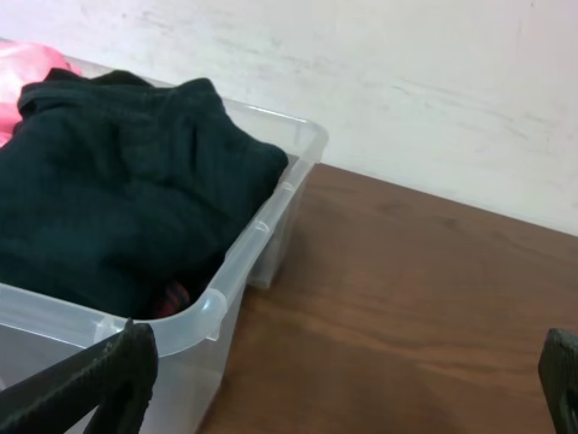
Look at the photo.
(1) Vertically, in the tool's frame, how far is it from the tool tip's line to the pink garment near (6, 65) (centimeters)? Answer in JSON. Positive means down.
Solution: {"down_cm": -5.1}
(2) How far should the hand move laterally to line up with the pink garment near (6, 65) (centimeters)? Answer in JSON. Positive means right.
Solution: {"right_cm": -27.5}
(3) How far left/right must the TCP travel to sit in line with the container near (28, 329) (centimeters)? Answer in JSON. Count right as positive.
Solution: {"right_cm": -11.8}
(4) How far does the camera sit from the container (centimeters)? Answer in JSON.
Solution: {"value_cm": 14.3}
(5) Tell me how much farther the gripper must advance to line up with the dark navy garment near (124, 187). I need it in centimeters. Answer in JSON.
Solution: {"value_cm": 13.7}
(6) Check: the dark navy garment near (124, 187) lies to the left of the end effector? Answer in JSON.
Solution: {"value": true}
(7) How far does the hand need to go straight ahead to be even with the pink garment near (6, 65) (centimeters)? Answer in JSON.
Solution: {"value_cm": 25.9}
